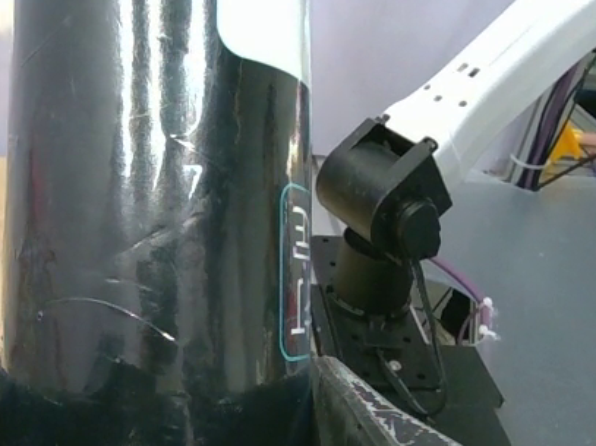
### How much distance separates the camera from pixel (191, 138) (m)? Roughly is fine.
0.11 m

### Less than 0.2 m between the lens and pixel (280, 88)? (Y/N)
Y

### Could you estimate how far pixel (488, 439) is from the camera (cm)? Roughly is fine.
43 cm

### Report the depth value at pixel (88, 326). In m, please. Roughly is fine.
0.10 m

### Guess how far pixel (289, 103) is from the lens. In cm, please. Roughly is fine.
12 cm

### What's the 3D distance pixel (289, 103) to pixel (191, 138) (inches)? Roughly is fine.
1 in

